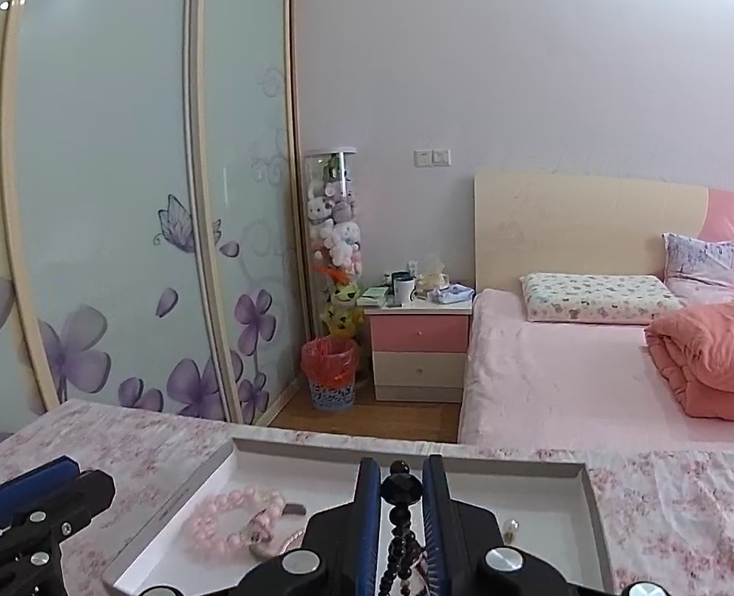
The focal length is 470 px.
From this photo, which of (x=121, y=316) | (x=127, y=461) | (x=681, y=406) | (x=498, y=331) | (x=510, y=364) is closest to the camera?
(x=127, y=461)

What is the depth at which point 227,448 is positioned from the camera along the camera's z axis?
0.408 meters

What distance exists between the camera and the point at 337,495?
374 millimetres

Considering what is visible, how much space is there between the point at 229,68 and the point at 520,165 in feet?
4.466

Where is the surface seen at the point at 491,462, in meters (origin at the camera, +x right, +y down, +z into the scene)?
(0.102, 0.134, 0.355)

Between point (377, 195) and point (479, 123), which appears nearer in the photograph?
point (479, 123)

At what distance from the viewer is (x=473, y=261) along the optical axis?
2209mm

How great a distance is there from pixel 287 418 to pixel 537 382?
1.203 metres

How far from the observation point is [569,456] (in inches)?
15.61

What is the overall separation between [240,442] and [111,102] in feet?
3.821

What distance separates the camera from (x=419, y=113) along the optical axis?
2.124 m

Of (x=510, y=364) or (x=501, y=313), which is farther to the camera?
(x=501, y=313)

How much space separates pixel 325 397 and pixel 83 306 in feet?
3.999

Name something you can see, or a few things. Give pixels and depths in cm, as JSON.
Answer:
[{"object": "tray", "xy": [596, 529], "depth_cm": 26.4}, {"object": "wardrobe doors", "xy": [116, 167], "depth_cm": 116.6}]

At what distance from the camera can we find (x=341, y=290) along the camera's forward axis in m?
2.212

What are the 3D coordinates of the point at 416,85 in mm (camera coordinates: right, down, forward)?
(221, -1039, 2095)

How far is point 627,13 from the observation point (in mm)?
1728

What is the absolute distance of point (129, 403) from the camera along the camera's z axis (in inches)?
47.52
